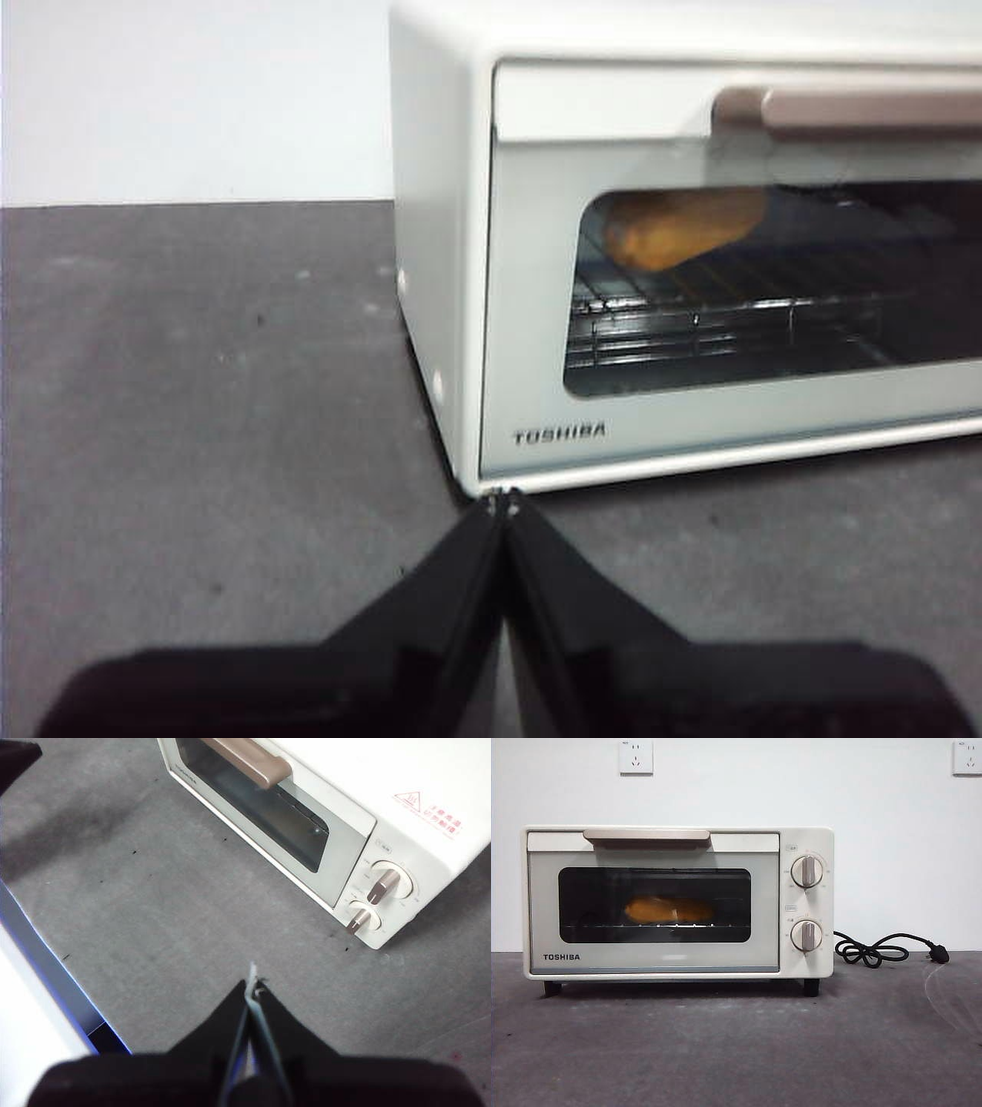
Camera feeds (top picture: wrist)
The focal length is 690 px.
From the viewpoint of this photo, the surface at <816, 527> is 32.6 cm away.
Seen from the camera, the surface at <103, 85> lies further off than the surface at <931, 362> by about 28.7 cm.
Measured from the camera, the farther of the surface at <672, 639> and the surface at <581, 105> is the surface at <581, 105>.
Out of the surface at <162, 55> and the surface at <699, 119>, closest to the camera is the surface at <699, 119>.
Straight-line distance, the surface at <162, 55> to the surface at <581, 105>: 54.5 cm.
